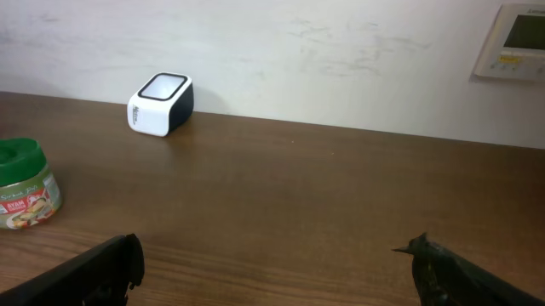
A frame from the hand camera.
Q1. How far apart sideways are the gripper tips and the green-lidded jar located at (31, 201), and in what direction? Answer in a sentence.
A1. Laterally, the green-lidded jar located at (31, 201) lies away from the gripper tips by 26 cm to the left.

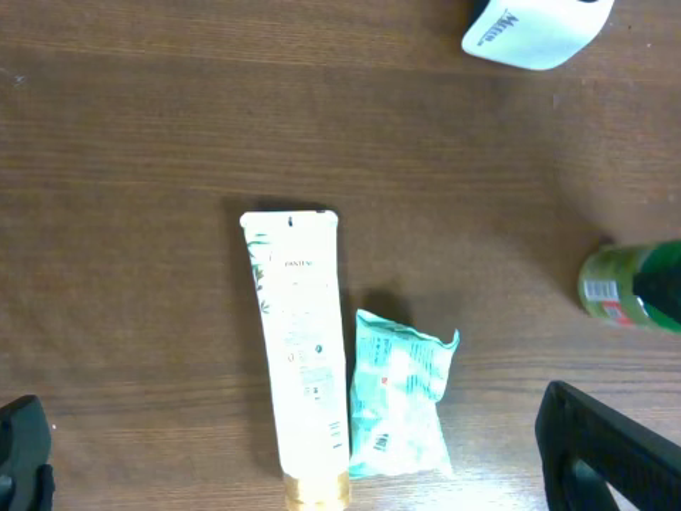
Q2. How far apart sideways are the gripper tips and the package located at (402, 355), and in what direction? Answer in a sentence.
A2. Laterally, the package located at (402, 355) lies away from the gripper tips by 9 cm to the right.

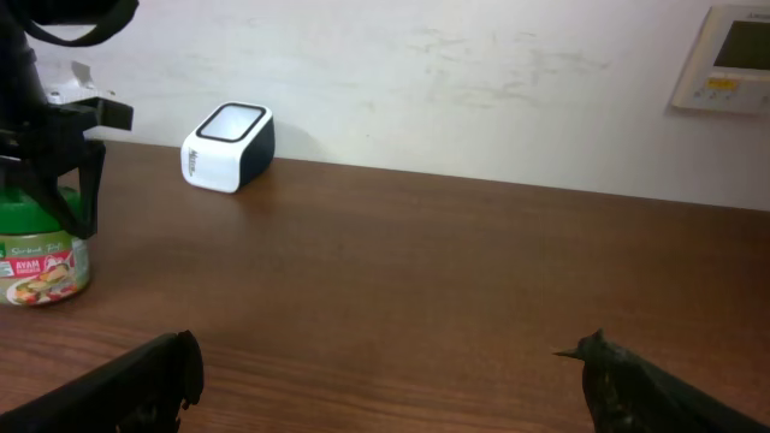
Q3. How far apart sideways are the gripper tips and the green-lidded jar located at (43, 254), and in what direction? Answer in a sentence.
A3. Laterally, the green-lidded jar located at (43, 254) lies away from the gripper tips by 26 cm to the left.

